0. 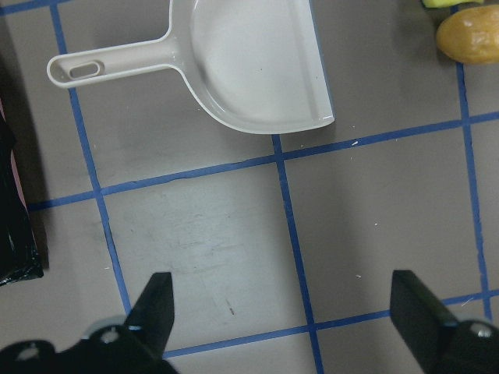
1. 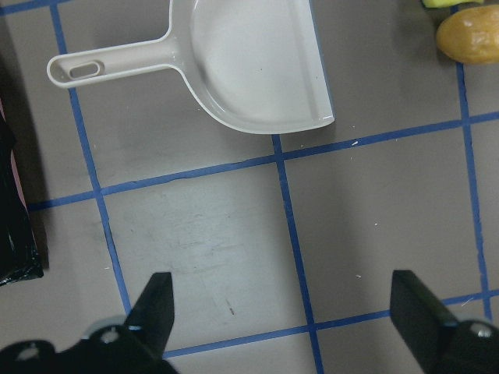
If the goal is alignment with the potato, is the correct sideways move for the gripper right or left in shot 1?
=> Right
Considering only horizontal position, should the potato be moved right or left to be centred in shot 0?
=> Left
